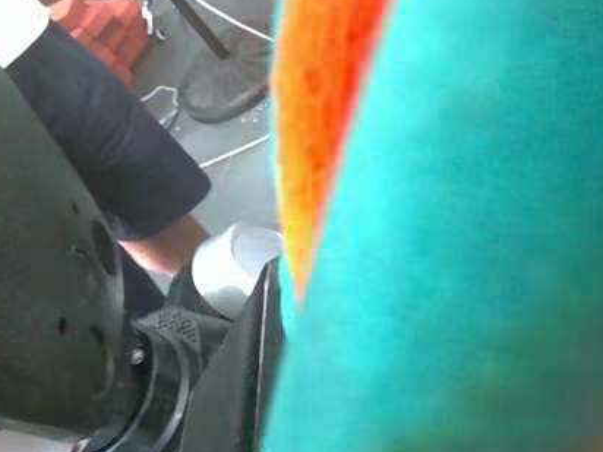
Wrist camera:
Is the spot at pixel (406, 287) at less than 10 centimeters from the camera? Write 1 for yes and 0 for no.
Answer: 1
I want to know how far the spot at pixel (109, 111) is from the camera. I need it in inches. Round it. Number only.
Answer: 29
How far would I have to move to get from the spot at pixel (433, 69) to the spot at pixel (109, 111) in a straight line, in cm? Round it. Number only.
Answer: 75
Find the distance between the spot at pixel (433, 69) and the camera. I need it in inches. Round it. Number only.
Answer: 2
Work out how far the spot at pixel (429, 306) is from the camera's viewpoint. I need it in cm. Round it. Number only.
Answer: 4
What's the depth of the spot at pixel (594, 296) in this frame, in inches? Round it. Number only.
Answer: 2
